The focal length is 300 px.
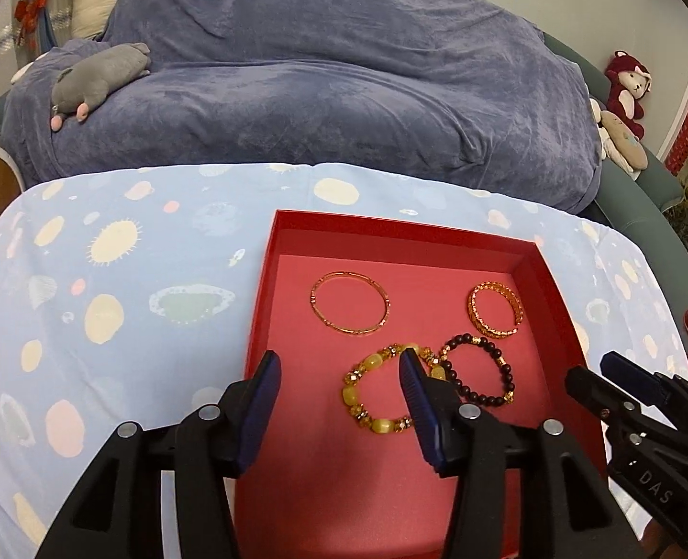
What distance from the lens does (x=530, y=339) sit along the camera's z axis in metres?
0.229

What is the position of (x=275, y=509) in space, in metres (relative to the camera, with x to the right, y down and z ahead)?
(-0.040, 0.137, 0.132)

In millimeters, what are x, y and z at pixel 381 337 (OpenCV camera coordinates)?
(28, 43, 214)

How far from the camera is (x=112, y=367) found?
163 mm

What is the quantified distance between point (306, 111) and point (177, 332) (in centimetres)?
63.5

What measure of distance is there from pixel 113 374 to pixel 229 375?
0.314 ft

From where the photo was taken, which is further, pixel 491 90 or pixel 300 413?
pixel 491 90

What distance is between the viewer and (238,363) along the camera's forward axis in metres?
0.187

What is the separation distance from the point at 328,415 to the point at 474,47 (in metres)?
1.319

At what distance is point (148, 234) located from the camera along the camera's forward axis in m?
0.243

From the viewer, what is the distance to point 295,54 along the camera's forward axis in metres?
0.807

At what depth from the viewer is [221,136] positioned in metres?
0.629

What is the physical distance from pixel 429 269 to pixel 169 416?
24.2cm

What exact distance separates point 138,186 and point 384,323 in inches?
12.91

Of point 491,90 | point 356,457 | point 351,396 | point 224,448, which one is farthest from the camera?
point 491,90

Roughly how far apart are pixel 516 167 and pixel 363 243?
79.5 cm

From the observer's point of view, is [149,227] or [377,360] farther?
[149,227]

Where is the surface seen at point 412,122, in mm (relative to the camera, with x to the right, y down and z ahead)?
(180, -410, 677)

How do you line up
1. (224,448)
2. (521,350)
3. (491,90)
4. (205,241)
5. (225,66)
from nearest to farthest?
(224,448), (521,350), (205,241), (225,66), (491,90)

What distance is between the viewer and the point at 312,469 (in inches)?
5.97

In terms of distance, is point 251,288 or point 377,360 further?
point 251,288

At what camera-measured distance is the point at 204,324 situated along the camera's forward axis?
20.0 centimetres

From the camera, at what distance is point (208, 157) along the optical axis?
2.162 feet
